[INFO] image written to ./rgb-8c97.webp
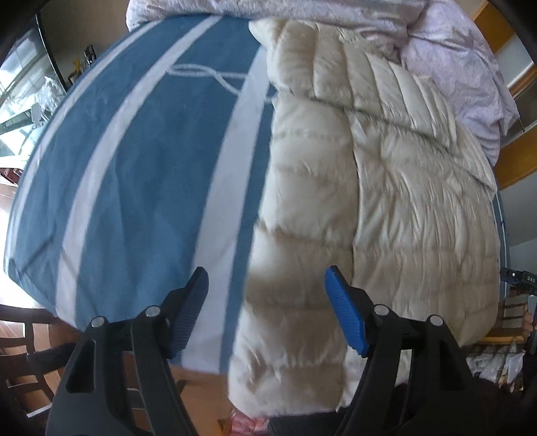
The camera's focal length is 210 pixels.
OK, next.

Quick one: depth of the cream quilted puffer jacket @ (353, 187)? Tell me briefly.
Roughly 6.0 in.
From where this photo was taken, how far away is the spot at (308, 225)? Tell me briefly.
The camera is 5.4 in from the spot at (308, 225).
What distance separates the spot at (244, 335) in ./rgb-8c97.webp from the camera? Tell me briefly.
Maybe 4.5 in.
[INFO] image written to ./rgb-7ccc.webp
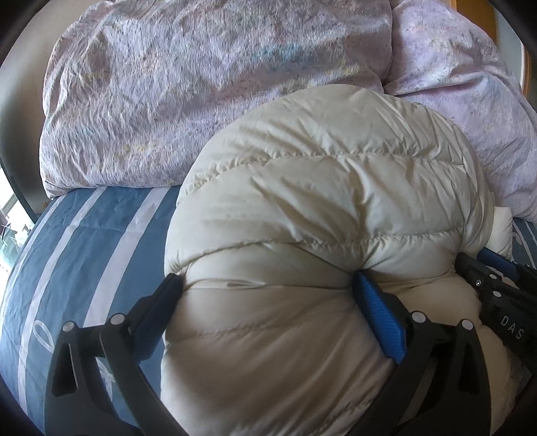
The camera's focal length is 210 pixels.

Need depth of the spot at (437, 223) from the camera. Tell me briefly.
3.3 in or so.
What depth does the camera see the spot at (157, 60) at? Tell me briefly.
Roughly 6.3 in from the viewpoint.
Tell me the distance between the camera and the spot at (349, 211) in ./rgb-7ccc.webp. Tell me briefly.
I'd estimate 3.4 in.
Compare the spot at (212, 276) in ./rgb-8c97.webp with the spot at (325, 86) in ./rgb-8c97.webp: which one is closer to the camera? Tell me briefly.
It looks like the spot at (212, 276) in ./rgb-8c97.webp is nearer.
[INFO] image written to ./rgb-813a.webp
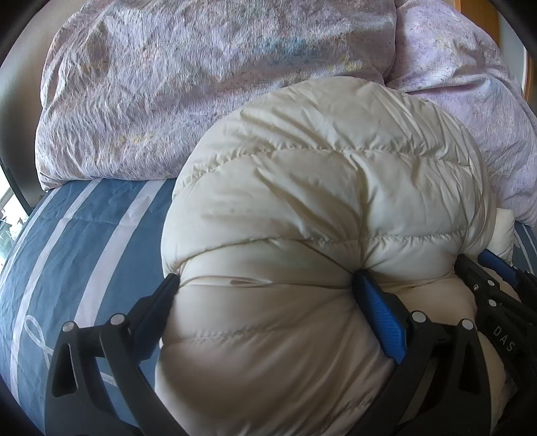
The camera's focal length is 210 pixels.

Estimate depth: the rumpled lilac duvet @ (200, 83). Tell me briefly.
Close to 6.9 in.
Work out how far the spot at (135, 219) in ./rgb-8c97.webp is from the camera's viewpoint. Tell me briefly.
That's 5.5 in.
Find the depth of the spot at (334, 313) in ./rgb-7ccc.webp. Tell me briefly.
It's about 3.3 in away.
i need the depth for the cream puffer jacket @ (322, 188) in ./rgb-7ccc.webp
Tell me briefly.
3.4 in or so.
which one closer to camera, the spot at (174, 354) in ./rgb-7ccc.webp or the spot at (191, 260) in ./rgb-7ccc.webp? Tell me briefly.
The spot at (174, 354) in ./rgb-7ccc.webp is nearer.
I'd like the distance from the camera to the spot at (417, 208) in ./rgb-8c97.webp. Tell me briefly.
Estimated at 6.5 in.
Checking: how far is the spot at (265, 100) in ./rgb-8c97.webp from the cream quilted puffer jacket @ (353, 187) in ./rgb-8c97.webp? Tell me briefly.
That's roughly 5.2 in.
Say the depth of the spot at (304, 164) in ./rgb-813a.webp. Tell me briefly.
Roughly 3.4 in.
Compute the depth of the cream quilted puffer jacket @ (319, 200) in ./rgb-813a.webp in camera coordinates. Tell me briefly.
It's 3.3 in away.
